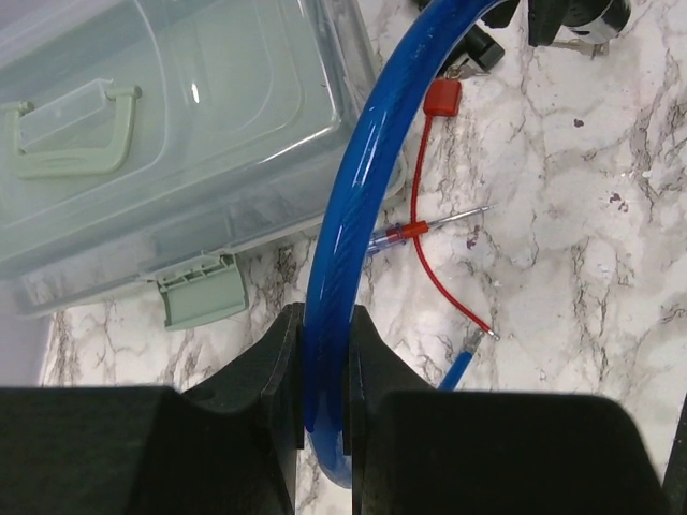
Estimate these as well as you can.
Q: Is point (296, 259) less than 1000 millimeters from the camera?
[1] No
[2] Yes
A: 2
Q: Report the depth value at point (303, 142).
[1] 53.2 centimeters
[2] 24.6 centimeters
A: 2
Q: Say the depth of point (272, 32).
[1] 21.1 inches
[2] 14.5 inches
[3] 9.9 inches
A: 3
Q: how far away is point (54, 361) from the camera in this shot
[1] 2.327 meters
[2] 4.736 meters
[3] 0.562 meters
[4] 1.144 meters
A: 3
